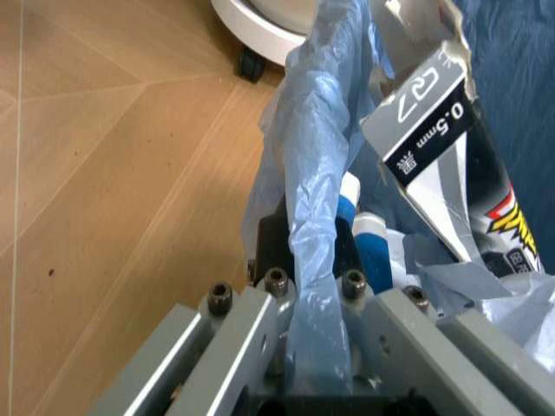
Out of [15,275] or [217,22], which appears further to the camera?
[217,22]

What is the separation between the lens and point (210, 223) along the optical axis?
45.9 cm

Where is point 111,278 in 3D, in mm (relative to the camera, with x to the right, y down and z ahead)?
(-235, 76, 398)

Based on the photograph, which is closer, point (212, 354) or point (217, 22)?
point (212, 354)

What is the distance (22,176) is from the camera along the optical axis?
1.405ft

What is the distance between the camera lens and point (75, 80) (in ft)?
1.681

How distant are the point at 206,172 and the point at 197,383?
451 millimetres

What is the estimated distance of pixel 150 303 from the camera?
39.5cm

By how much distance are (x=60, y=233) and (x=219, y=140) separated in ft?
0.892

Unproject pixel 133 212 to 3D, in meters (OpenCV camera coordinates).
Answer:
(-0.223, 0.005, 0.440)

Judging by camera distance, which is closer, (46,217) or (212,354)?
(212,354)

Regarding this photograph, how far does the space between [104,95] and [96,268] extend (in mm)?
255

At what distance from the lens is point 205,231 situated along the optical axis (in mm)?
452

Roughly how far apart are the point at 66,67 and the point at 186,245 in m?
0.360

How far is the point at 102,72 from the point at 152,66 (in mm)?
90

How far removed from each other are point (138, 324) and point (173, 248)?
9.4 cm

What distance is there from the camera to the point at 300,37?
512mm

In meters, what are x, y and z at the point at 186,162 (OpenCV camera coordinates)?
(-0.156, -0.061, 0.493)

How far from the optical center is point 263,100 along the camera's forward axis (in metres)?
0.585

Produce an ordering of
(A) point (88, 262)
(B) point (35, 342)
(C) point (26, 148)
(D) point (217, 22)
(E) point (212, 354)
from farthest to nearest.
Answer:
(D) point (217, 22) → (C) point (26, 148) → (A) point (88, 262) → (B) point (35, 342) → (E) point (212, 354)

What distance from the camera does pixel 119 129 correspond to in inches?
19.33

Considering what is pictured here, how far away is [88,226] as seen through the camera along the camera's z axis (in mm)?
418

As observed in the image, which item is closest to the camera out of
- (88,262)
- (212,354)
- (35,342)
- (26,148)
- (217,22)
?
(212,354)
